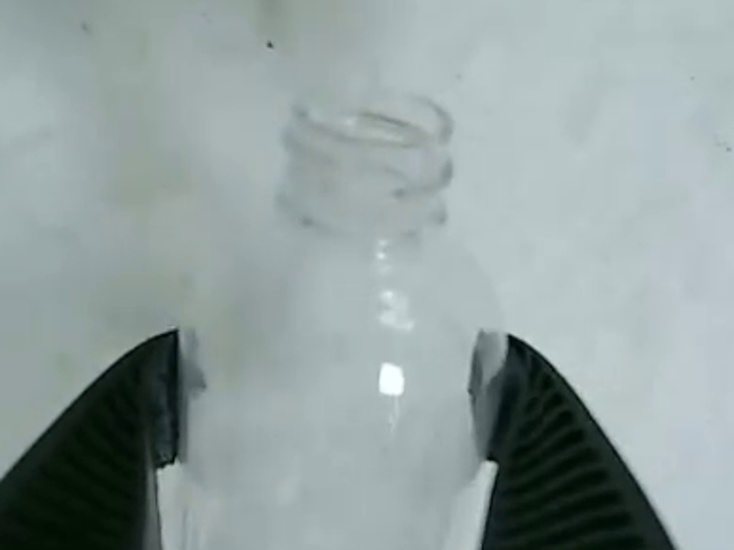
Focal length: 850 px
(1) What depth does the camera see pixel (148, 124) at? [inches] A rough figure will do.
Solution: about 7 inches
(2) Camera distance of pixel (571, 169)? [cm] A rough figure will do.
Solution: about 17 centimetres
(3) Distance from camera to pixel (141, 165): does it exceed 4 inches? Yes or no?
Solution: yes
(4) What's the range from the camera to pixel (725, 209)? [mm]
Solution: about 173 millimetres
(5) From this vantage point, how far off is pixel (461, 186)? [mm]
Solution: about 173 millimetres
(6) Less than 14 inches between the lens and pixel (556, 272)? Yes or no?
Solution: yes
